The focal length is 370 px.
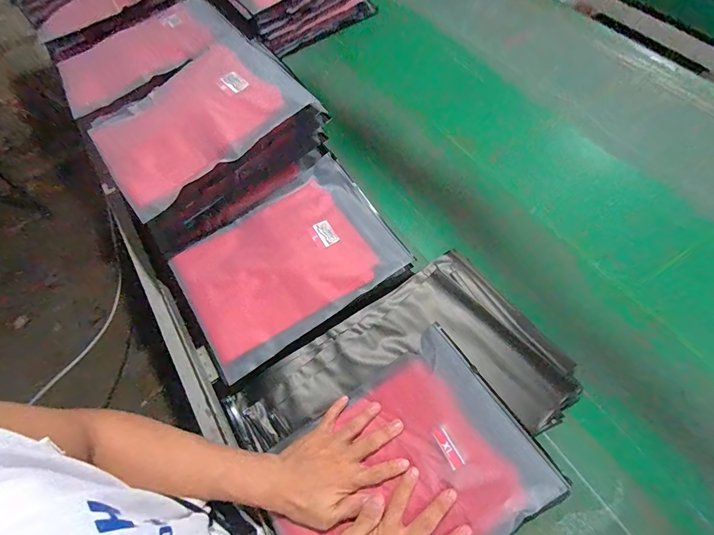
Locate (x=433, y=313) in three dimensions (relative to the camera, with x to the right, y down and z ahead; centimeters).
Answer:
(12.4, 7.6, 59.8)

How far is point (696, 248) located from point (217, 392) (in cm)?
79.7

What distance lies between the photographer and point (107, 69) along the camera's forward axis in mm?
708

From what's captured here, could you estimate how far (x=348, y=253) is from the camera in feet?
1.991

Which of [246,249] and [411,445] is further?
[246,249]

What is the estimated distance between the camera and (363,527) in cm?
42.5

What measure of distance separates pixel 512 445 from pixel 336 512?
0.762 ft

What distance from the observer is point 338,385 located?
540 mm

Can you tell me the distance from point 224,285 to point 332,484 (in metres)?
0.317

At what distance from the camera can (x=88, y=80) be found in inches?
27.58

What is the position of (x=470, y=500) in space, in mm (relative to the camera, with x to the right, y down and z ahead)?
(140, 289, 454)

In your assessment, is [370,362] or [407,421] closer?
[407,421]

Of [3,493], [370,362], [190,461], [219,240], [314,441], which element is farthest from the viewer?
[219,240]

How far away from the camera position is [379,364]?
0.547 meters

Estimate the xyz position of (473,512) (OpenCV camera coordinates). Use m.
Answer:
(0.143, 0.301, 0.449)

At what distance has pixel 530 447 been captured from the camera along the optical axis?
1.525ft

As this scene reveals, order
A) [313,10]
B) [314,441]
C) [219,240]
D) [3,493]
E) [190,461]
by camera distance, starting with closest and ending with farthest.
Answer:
[3,493] → [190,461] → [314,441] → [219,240] → [313,10]

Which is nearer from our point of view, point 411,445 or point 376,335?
point 411,445

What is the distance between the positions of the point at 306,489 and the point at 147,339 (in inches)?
11.16

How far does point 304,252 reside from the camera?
1.973ft

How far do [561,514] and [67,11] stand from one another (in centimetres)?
146.0

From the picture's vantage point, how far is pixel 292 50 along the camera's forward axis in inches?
41.38

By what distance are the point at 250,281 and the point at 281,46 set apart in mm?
783
